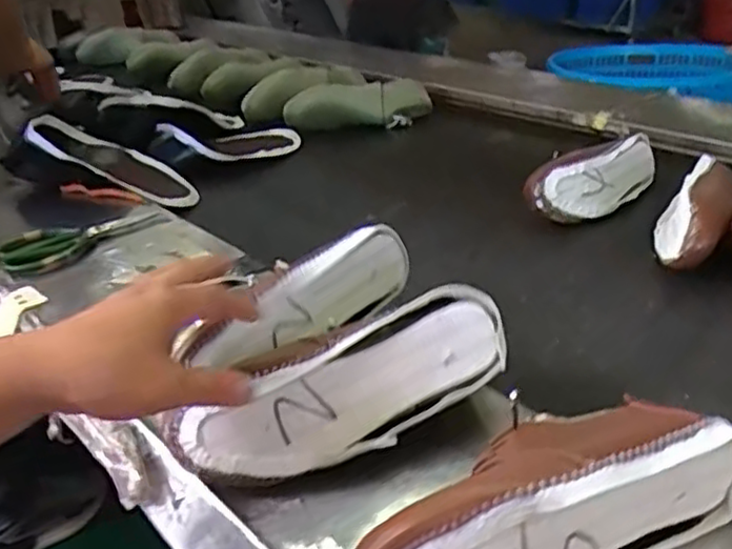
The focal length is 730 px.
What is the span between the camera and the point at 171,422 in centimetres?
50.4

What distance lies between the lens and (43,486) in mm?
1259

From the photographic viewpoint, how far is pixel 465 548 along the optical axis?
1.211 feet

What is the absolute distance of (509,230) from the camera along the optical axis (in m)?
0.887

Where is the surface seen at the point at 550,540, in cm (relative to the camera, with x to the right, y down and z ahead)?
(9.7, 13.9, 38.4)

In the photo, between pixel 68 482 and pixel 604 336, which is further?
pixel 68 482

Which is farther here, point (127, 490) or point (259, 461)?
point (127, 490)

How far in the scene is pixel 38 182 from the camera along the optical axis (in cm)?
104.4

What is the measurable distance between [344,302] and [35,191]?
648mm

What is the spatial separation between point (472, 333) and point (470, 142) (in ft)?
2.376

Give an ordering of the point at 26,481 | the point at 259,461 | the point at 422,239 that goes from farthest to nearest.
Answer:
the point at 26,481 > the point at 422,239 > the point at 259,461

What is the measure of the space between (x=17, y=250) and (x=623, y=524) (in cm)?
72.2

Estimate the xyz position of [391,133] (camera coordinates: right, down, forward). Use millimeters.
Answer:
(43, -238, 1231)

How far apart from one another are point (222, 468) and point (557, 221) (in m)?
0.539

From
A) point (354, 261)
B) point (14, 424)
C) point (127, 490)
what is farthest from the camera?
point (354, 261)

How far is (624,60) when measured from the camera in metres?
2.071

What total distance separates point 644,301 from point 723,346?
0.105 m

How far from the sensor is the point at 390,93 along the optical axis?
123.3 cm

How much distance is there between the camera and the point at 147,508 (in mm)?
542

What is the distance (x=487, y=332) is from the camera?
0.519 meters

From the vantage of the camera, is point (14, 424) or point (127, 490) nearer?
point (14, 424)

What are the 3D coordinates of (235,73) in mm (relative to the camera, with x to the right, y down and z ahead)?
(-242, -372, 1350)

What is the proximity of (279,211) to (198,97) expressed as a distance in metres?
0.435
